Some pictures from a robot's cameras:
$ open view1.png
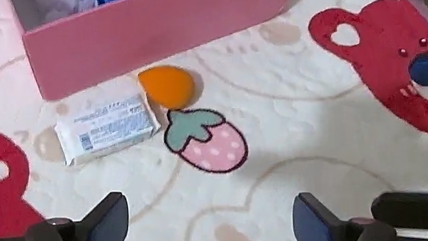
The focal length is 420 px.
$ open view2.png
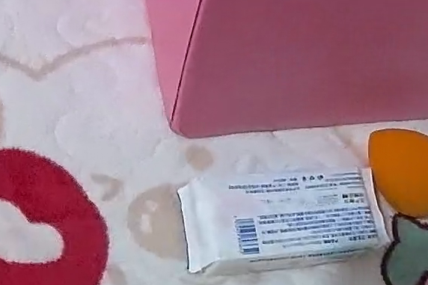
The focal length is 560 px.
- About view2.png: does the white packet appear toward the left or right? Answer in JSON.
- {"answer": "right"}
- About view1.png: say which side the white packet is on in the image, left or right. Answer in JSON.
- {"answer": "left"}
